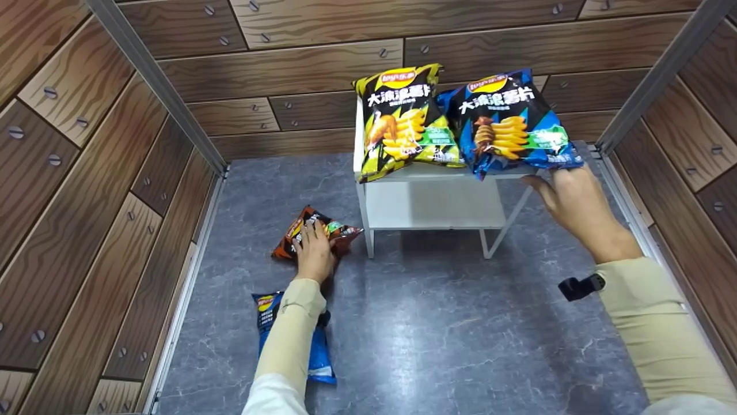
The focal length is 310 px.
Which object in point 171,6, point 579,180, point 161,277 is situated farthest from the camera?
point 161,277

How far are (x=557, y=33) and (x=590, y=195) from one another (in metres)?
0.45

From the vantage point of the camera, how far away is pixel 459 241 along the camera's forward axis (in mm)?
793

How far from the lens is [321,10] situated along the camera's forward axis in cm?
64.5

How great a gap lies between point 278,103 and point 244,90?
3.51 inches

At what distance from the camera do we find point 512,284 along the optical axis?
72.3cm

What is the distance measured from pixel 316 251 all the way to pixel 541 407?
52.5cm

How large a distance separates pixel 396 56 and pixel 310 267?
0.51m

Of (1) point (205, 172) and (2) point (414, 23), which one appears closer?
(2) point (414, 23)

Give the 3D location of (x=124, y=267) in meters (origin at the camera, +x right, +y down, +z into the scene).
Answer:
(-0.496, 0.142, 0.669)

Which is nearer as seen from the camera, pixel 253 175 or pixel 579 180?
pixel 579 180

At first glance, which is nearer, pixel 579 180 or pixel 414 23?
pixel 579 180

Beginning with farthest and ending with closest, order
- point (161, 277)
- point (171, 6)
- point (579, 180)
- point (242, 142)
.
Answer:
point (242, 142)
point (161, 277)
point (171, 6)
point (579, 180)

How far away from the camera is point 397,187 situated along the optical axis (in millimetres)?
708

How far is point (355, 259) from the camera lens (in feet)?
2.59

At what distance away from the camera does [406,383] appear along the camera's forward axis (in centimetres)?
63.6

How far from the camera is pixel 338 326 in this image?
0.71 metres

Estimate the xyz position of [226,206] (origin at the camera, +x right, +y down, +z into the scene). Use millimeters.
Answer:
(-386, 18, 927)

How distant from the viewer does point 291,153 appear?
1.02 meters

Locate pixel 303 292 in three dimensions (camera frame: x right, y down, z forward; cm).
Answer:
(-9.5, 16.3, 55.7)

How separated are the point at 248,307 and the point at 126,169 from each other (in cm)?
41.3

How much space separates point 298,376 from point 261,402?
0.07 m

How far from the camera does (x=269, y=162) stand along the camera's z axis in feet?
3.31
